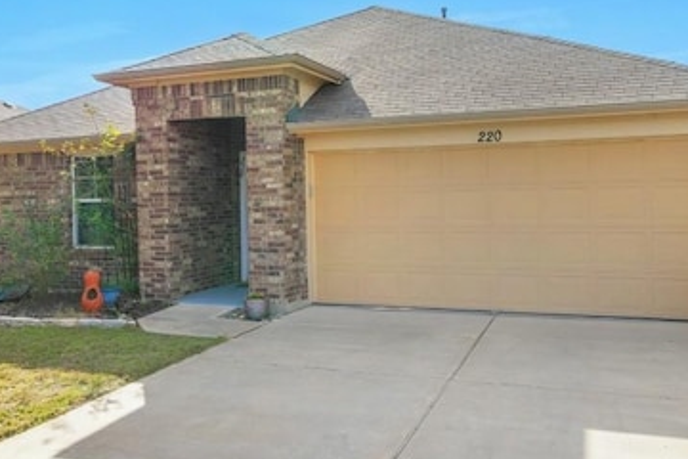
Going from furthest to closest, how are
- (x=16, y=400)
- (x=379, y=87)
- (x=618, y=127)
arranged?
(x=379, y=87)
(x=618, y=127)
(x=16, y=400)

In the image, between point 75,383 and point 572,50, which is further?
point 572,50

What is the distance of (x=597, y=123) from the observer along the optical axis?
8.86 metres

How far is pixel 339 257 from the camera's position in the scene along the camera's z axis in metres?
10.2

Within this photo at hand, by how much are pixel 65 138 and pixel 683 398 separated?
9512 millimetres

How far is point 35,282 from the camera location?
10.6 m

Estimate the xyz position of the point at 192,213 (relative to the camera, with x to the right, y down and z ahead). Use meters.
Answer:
(-2.51, -0.27, 10.75)

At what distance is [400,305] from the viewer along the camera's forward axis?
32.9ft

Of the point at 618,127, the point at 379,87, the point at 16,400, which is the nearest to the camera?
the point at 16,400

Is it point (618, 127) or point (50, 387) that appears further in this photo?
point (618, 127)

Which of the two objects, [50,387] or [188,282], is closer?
[50,387]

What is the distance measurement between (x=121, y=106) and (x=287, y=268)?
18.3 feet

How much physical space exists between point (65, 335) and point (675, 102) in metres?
8.01

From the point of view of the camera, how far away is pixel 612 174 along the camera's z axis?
9.09 m

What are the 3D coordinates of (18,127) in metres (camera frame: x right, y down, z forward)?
(-6.16, -1.94, 12.08)

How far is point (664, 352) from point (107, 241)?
827 centimetres

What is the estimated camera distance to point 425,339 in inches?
313

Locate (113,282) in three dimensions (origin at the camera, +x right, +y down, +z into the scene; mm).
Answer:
(-3896, 879, 10981)

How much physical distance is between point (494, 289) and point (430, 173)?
74.1 inches

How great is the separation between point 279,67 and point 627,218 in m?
5.11

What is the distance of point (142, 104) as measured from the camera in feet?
33.5

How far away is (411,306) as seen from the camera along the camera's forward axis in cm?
996

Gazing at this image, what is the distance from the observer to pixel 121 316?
9238mm
